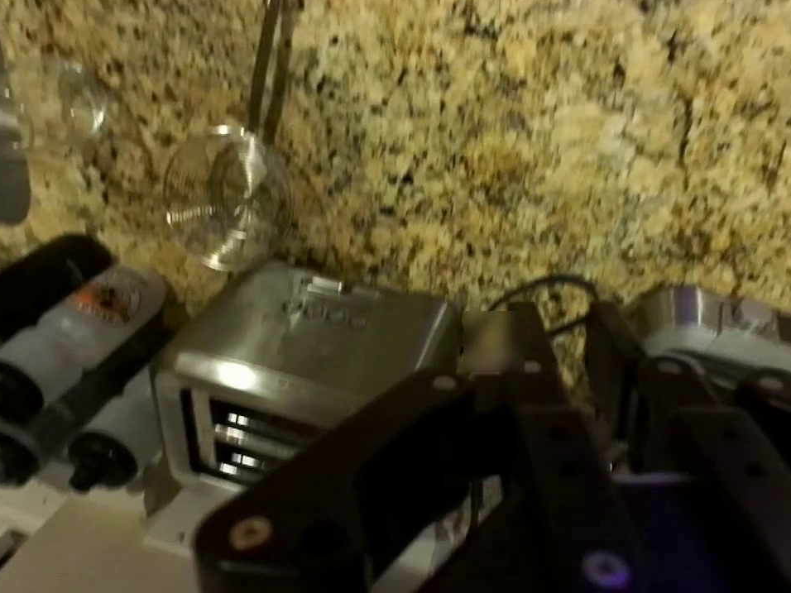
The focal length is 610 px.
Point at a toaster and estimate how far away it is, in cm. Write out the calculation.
Location: (304, 341)
Edges: (160, 426), (400, 292)
Apparent span = √((400 - 160)² + (426 - 292)²) = 275 px
True span ≈ 27.3 cm
Distance = focal length × true span / apparent span = 610 × 27.3 / 275 = 60.6 cm
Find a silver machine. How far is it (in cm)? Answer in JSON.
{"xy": [730, 331], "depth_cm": 56.0}
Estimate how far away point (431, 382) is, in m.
0.120
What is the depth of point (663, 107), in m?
0.534
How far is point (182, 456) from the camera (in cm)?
60.9
